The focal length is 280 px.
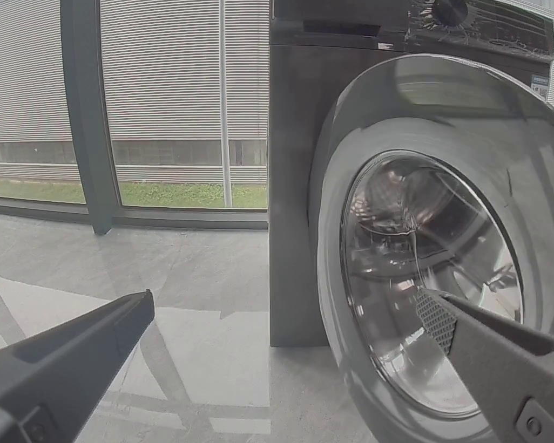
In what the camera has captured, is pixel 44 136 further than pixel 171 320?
Yes

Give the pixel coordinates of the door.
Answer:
(516,194)

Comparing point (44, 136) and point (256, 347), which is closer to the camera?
point (256, 347)

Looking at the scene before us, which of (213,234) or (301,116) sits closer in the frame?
(301,116)

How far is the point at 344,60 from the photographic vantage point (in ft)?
1.193

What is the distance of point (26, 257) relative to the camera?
36.97 inches

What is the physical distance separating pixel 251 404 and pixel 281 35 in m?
0.734

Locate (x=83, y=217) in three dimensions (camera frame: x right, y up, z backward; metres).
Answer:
(-0.903, -0.018, -1.178)

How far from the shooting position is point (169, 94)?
0.976 meters

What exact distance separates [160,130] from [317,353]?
3.209 ft

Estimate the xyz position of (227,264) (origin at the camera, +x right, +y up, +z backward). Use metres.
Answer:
(-0.177, -0.158, -1.021)

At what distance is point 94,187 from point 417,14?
1.210 meters

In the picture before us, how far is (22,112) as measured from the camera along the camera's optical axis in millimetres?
981

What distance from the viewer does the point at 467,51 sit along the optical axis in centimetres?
34.8

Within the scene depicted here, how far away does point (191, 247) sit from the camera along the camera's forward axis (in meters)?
1.101

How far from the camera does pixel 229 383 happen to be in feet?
2.107

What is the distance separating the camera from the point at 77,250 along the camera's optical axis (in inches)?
40.47

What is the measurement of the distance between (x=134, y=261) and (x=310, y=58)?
3.138 feet
